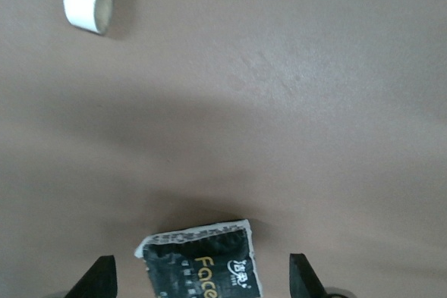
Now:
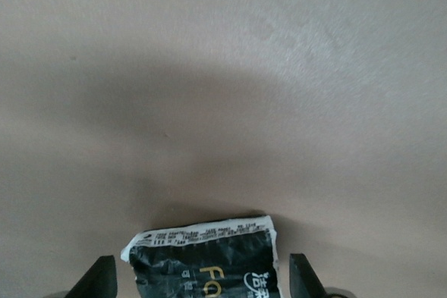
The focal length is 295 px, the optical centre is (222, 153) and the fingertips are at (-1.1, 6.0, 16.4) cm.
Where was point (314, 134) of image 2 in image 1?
[279, 157]
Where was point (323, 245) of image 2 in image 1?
[291, 242]
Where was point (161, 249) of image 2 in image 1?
[166, 245]
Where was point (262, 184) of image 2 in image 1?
[241, 195]
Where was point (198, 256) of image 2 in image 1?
[194, 250]
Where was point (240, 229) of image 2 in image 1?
[225, 229]
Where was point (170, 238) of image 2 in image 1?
[172, 238]
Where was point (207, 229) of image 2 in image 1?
[200, 230]
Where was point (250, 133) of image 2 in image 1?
[231, 156]
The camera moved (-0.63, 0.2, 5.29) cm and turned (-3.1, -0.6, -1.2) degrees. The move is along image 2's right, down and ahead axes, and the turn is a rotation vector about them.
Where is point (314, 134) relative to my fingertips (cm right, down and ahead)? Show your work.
In image 1: (279, 157)
Lens distortion: small
Without the rotation = (279, 157) rotated by (3.1, 0.6, 1.2) degrees = (282, 142)
Disparity in x = 282 - 314 = -32 px
Pixels from centre = 282 - 222 = 60 px
Depth = (focal length * move right - pixels from centre * move ahead) / disparity = (295 * (-0.63) - 60 * 5.29) / (-32) = (-185.85 - 317.4) / (-32) = -503.25 / (-32) = 15.7 cm
Right of the camera = (x - centre x) * depth / focal length = (314 - 222) * 15.7 / 295 = 4.9 cm
Down from the camera = (y - centre y) * depth / focal length = (134 - 153) * 15.7 / 295 = -1.0 cm
Offset = (right, down, depth) - fingertips = (4.9, -1.0, 15.7) - (-1.1, 6.0, 16.4) = (6.0, -7.0, -0.7) cm
Between the fingers? no
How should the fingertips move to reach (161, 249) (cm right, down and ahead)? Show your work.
In image 1: (166, 245)
Lens distortion: small
Without the rotation = (166, 245) rotated by (3.1, 0.6, 1.2) degrees = (168, 226)
Disparity in y = 226 - 249 = -23 px
Pixels from centre = 226 - 153 = 73 px
Depth = (focal length * move down - pixels from centre * move ahead) / disparity = (295 * 0.2 - 73 * 5.29) / (-23) = (59 - 386.17) / (-23) = -327.17 / (-23) = 14.2 cm
Right of the camera = (x - centre x) * depth / focal length = (161 - 222) * 14.2 / 295 = -2.9 cm
Down from the camera = (y - centre y) * depth / focal length = (249 - 153) * 14.2 / 295 = 4.6 cm
Offset = (right, down, depth) - fingertips = (-2.9, 4.6, 14.2) - (-1.1, 6.0, 16.4) = (-1.8, -1.4, -2.2) cm
Between the fingers? maybe
